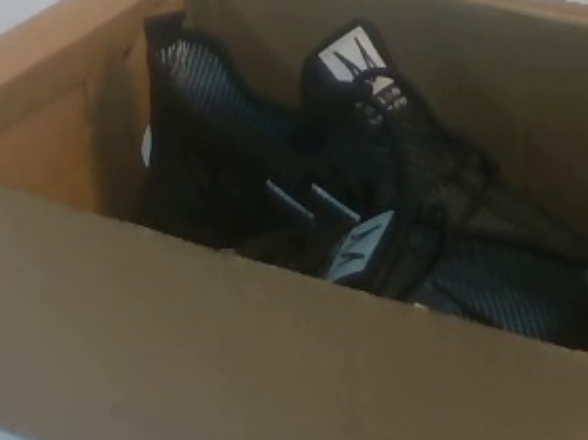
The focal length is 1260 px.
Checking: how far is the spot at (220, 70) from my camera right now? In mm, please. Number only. 568
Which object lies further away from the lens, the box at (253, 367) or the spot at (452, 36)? spot at (452, 36)
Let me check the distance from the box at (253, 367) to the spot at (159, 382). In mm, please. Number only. 48
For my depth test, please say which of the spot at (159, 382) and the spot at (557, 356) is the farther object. spot at (159, 382)
